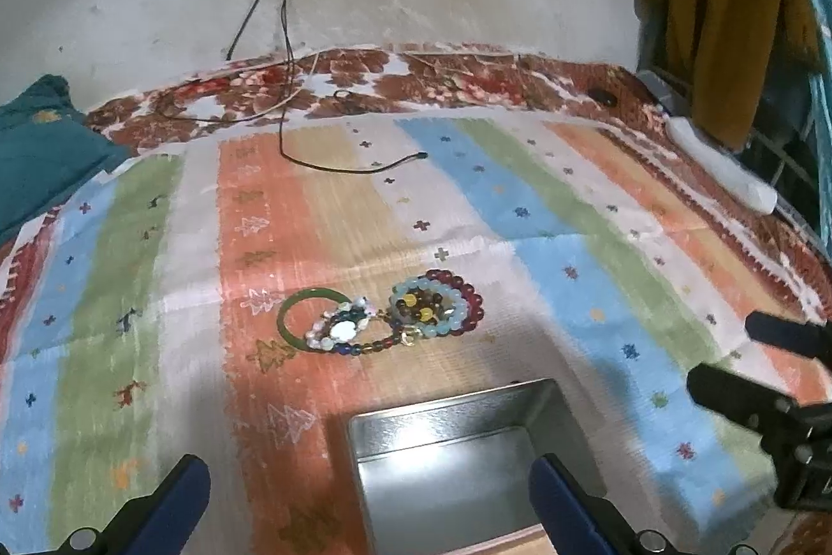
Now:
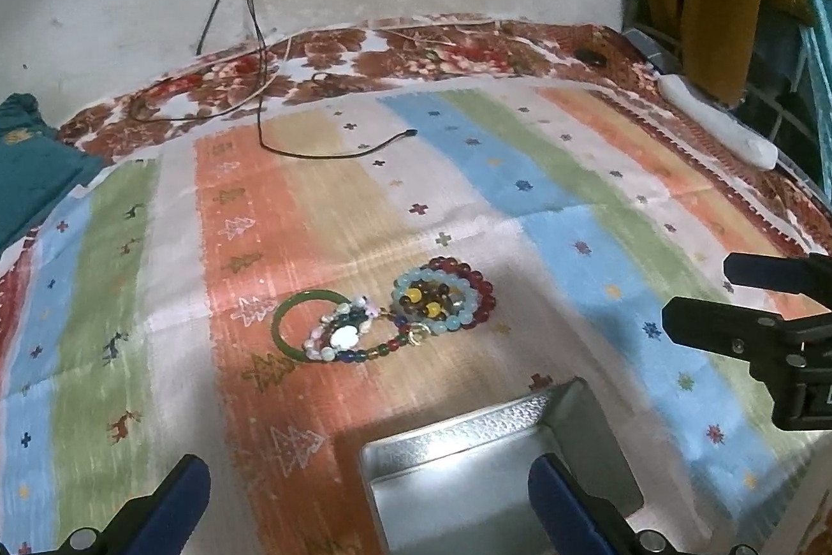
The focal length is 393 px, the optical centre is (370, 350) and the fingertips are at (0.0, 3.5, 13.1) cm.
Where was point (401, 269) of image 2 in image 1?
[399, 278]
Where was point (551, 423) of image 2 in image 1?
[526, 423]
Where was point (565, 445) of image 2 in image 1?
[538, 443]
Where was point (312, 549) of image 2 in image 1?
[295, 516]
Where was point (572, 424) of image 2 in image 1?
[546, 425]
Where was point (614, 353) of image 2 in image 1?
[593, 368]
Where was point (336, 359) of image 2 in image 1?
[333, 349]
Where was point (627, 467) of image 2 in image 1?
[597, 470]
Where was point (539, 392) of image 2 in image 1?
[514, 390]
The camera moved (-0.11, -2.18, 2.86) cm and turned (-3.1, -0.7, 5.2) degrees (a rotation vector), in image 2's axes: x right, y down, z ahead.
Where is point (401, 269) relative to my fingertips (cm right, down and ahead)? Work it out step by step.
In image 1: (399, 278)
Lens distortion: small
Corrected for the turn = (399, 278) rotated by (3.1, 0.7, -5.2) degrees = (396, 253)
Shift in y = 253 − 269 = -16 px
Pixels from centre = 253 − 350 = -97 px
Depth = (focal length × move down − pixels from centre × move ahead) / shift = (393 × (-2.18) − (-97) × 2.86) / (-16) = (-856.74 − (-277.42)) / (-16) = -579.32 / (-16) = 36.2 cm
Right of the camera = (x − centre x) × depth / focal length = (401 − 370) × 36.2 / 393 = 2.9 cm
Down from the camera = (y − centre y) × depth / focal length = (269 − 350) × 36.2 / 393 = -7.5 cm
From the fingertips = (right, down, depth) − fingertips = (2.9, -7.5, 36.2) − (0.0, 3.5, 13.1) = (2.9, -11.0, 23.1) cm
Between the fingers? no
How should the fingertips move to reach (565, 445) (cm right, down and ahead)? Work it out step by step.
In image 1: (538, 443)
Lens distortion: too large to triangulate
Depth by eye ≈ 24.0 cm
Right of the camera ≈ 13.4 cm
Down from the camera ≈ 6.5 cm
From the fingertips = (right, down, depth) − fingertips = (13.4, 6.5, 24.0) − (0.0, 3.5, 13.1) = (13.4, 3.0, 10.9) cm
Between the fingers? no
